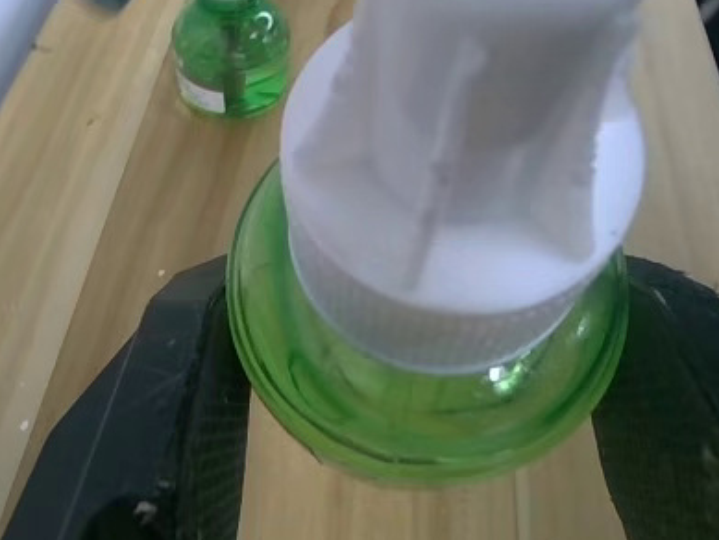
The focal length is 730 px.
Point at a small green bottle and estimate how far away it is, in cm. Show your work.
Pixel: (231, 36)
Edge pixels: (172, 37), (289, 37)
Size in pixels = 289 - 172 = 117 px
Physical size: about 4.2 cm
Depth = focal length * physical size / size in pixels = 730 * 4.2 / 117 = 26.2 cm
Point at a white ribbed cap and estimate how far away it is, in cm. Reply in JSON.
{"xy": [403, 252], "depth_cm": 5.7}
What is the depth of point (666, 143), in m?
0.308
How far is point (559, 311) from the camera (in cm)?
6.3
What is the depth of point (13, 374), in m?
0.234
